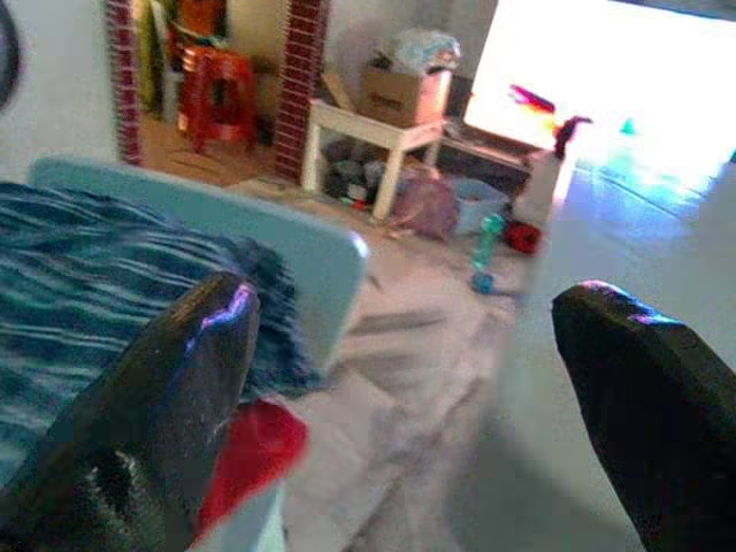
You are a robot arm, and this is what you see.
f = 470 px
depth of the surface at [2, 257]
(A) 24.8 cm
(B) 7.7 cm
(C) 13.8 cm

(A)

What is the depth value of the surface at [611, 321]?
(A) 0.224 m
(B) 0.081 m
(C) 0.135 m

(B)

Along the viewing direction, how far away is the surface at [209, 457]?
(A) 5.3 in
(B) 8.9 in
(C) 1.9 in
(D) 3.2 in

(D)

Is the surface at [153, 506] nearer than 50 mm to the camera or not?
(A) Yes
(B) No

(B)

